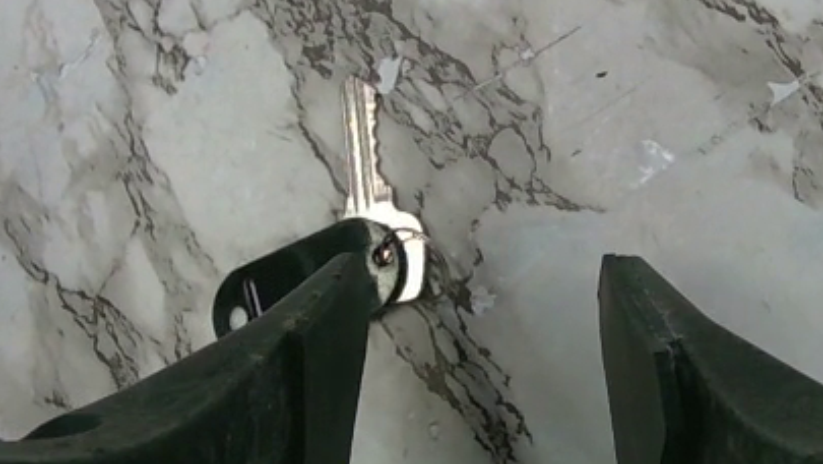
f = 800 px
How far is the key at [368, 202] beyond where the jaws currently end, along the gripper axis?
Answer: 28mm
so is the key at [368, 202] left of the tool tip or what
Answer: yes
